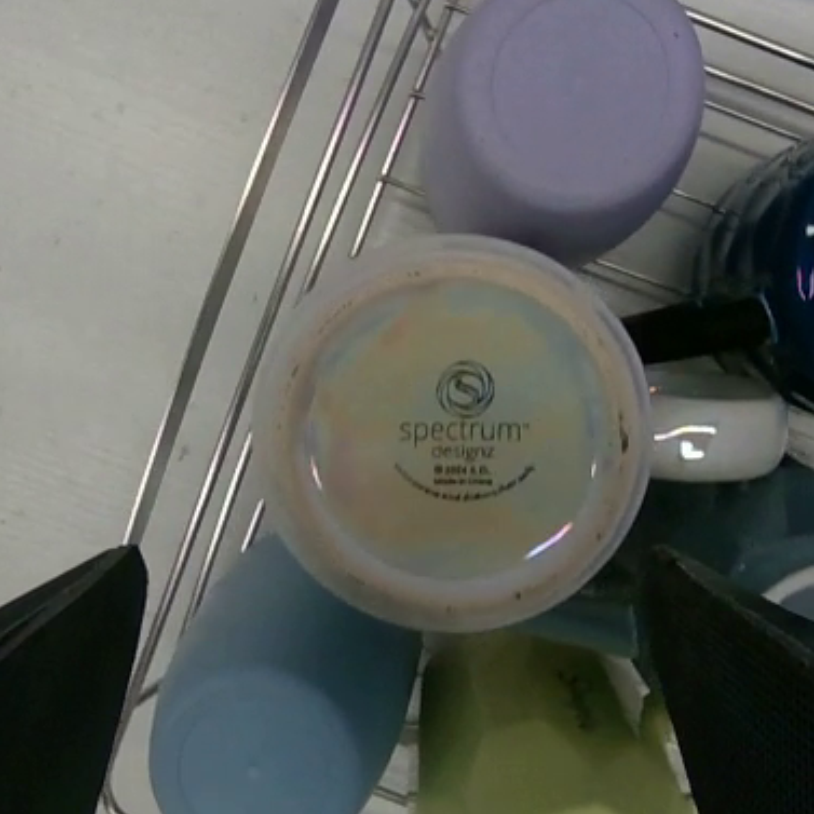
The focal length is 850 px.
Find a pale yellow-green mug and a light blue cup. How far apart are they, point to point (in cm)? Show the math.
Pale yellow-green mug: pixel (553, 812), depth ≈ 19.7 cm
Light blue cup: pixel (283, 694), depth ≈ 20.1 cm
Gap across the image ≈ 6.9 cm
Depth gap = 20.1 − 19.7 = 0.4 cm
Distance = √(gap across the image² + depth gap²) = √(6.9² + 0.4²) = 6.9 cm
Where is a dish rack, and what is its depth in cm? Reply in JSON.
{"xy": [774, 89], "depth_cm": 29.6}
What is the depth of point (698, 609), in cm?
10.4
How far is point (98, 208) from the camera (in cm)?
31.8
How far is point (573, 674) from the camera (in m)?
0.243
